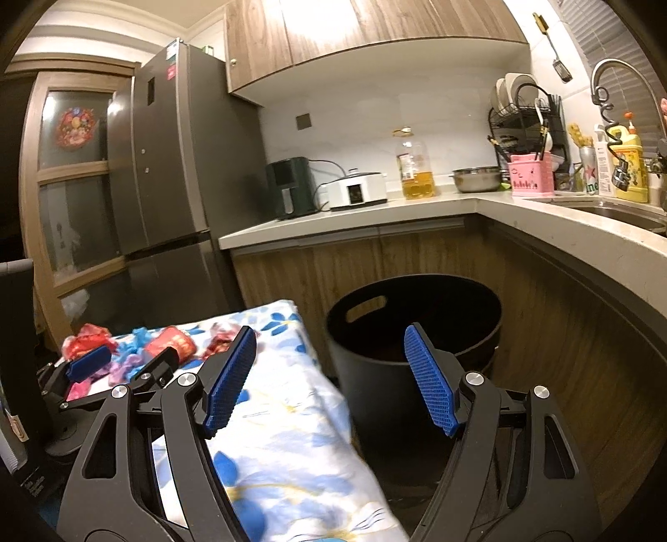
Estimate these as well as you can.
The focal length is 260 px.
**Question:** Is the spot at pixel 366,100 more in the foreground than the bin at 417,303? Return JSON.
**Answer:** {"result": false}

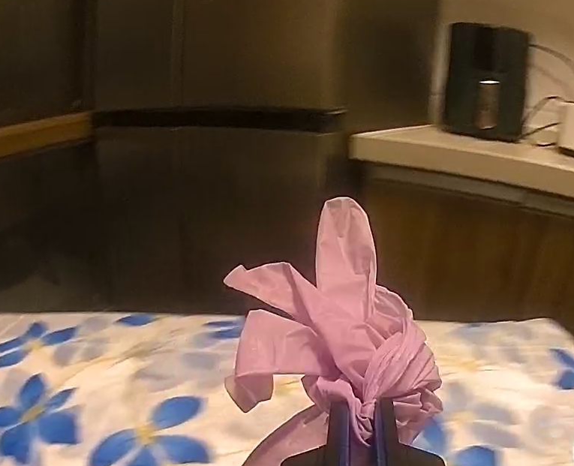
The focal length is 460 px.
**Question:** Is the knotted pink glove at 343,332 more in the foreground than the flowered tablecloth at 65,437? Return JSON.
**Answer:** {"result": true}

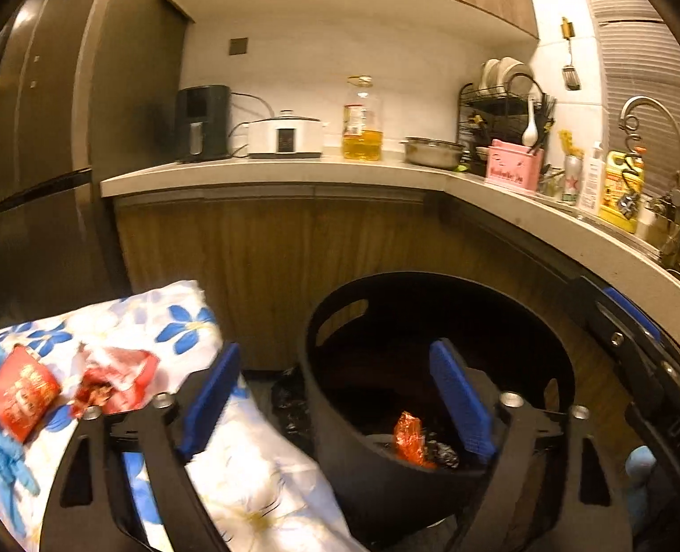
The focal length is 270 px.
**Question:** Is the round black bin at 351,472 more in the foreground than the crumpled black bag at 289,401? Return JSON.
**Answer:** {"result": true}

